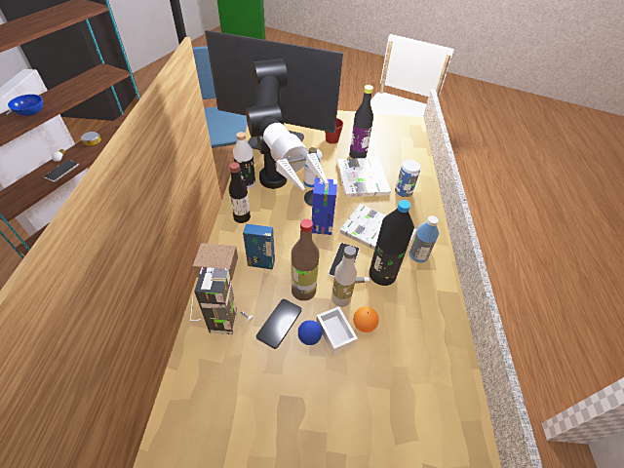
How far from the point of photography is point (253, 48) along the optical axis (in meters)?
1.360

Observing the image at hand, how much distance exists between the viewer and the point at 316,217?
4.065 ft

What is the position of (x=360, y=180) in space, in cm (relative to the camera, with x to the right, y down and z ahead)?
(18.7, -20.6, 146.0)

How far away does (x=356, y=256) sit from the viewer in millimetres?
1229

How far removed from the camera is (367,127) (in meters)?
1.463

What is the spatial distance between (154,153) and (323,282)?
2.589 ft

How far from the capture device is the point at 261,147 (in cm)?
129.4

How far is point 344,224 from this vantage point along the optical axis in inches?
51.39

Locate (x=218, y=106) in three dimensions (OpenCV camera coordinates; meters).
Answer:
(-0.394, -0.538, 1.590)

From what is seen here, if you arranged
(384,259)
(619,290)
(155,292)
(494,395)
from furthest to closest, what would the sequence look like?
(619,290), (155,292), (384,259), (494,395)

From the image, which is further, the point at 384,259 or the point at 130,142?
the point at 130,142

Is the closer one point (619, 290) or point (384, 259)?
point (384, 259)

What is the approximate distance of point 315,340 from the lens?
3.259ft

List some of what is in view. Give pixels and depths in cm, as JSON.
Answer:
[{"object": "box", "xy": [324, 206], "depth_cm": 119.6}, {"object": "bottle", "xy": [304, 263], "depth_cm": 98.2}, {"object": "ball", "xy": [309, 332], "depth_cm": 98.7}]

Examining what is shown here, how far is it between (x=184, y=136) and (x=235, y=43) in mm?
489

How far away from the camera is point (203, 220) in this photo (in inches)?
79.74

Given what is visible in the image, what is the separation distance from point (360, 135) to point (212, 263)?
0.777 meters

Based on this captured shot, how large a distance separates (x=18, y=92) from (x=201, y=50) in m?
0.948
